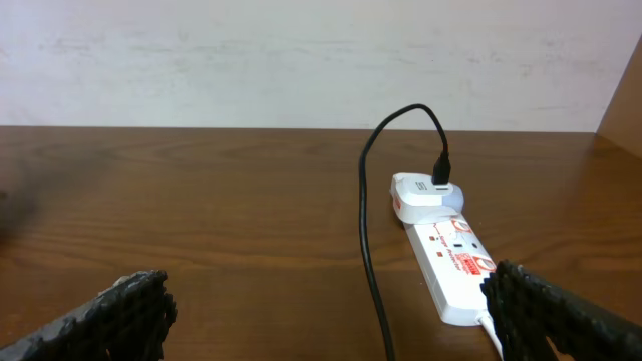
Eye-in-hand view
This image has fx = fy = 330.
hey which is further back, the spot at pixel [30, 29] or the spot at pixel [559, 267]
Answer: The spot at pixel [30, 29].
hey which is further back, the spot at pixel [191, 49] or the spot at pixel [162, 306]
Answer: The spot at pixel [191, 49].
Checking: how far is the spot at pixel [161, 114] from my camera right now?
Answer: Roughly 0.604 m.
